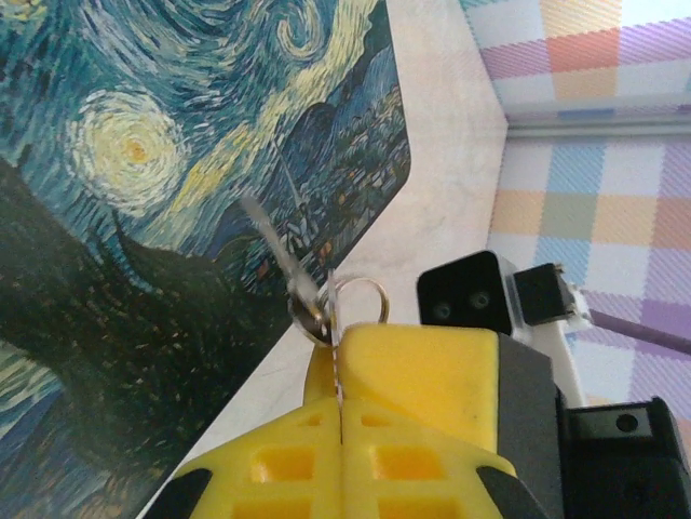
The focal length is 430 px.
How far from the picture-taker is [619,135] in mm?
745

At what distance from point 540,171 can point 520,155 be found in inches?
2.08

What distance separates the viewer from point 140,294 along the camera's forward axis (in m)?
0.119

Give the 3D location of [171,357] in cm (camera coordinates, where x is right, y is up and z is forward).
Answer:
(-5.2, -3.0, 13.0)

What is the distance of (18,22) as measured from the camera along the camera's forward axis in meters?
0.087

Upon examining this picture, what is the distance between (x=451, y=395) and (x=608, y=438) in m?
0.074

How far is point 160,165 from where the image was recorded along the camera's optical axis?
118 millimetres

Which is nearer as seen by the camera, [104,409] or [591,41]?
[104,409]

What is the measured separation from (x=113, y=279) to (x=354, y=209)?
122mm

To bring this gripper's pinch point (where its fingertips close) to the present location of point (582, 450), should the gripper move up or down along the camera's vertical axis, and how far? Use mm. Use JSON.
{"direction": "down", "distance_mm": 24}

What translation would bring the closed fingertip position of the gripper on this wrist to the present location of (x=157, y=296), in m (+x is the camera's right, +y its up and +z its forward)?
(-0.054, 0.025, 0.030)

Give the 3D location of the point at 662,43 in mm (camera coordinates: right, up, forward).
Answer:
(424, 285, 552)

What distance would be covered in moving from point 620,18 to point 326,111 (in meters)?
0.549

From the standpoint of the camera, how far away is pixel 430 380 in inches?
3.68

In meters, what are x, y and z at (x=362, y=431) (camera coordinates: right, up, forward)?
(0.004, -0.030, 0.074)

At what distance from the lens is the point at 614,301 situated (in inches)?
28.23

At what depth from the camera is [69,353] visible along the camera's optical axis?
4.11 inches

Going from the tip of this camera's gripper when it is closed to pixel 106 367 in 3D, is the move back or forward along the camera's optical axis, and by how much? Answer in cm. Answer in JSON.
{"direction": "forward", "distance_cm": 2.0}

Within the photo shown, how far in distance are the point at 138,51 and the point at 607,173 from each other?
2.792ft

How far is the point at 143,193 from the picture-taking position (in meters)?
0.115

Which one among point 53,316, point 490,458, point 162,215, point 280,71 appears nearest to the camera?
point 490,458

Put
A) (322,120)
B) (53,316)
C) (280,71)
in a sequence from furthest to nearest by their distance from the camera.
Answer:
(322,120) > (280,71) > (53,316)

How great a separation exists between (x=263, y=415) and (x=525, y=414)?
9.50 inches

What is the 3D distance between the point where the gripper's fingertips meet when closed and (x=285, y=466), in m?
0.024

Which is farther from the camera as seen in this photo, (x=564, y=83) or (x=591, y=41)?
(x=564, y=83)

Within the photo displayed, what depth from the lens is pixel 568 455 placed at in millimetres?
128

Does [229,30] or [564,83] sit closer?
[229,30]
